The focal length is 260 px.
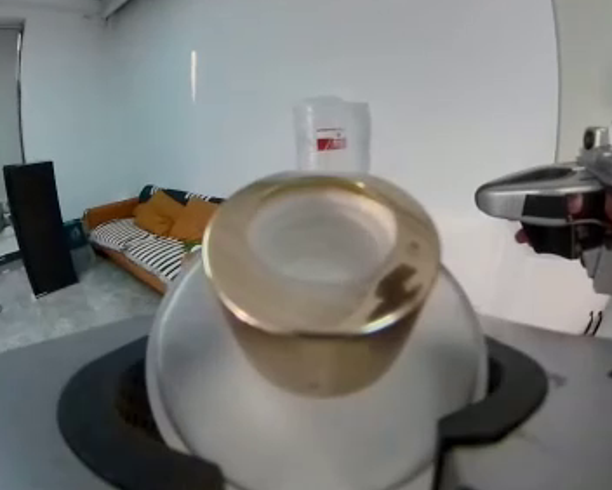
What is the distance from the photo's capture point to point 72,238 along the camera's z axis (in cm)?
252.1

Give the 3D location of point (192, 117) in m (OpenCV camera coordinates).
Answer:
(-0.968, -1.024, 1.904)

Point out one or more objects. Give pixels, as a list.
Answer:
- container (317, 332)

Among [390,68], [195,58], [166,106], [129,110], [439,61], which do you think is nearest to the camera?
[439,61]

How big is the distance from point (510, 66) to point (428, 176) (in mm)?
682

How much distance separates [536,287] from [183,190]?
271.3 cm

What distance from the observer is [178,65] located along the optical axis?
178.0 centimetres

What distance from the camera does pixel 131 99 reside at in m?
2.289

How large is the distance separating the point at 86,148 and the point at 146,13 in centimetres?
172.8

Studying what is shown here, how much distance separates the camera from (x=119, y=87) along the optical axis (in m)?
2.347

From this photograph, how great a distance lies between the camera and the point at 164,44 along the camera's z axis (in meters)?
1.780

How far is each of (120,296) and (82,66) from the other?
2686 millimetres

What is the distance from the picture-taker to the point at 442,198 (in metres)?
1.256

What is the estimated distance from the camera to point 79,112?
2252mm

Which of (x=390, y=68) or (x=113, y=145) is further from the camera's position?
(x=113, y=145)

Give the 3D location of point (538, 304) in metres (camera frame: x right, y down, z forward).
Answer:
(1.262, 0.403, 1.198)

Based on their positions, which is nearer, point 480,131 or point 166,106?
point 480,131

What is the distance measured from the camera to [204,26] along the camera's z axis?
4.972 ft
